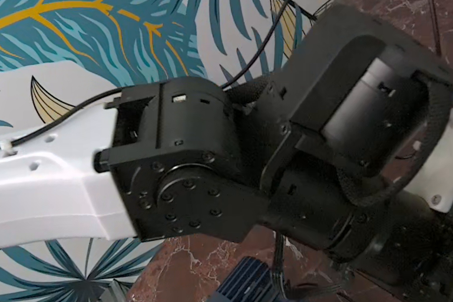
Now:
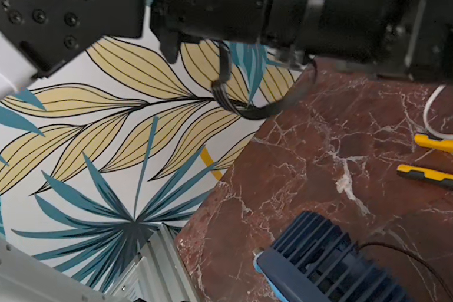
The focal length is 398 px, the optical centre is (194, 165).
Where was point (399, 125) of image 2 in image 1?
hidden
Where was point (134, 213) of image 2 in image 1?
[85, 271]
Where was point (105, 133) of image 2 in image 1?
hidden
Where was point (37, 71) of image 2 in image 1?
moved
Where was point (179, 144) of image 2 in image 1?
hidden
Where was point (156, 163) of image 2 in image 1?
hidden
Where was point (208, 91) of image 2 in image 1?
hidden
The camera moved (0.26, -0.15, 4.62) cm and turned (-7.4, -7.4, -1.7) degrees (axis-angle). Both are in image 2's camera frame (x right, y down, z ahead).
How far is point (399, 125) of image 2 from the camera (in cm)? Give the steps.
Match in image 1: hidden, so can't triangulate
Depth by eye ≈ 47.9 cm
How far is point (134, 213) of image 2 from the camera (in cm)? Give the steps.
Match in image 1: (85, 271)
Lens distortion: small, but non-square pixels can throw off triangulation
Depth by eye ≈ 75.0 cm
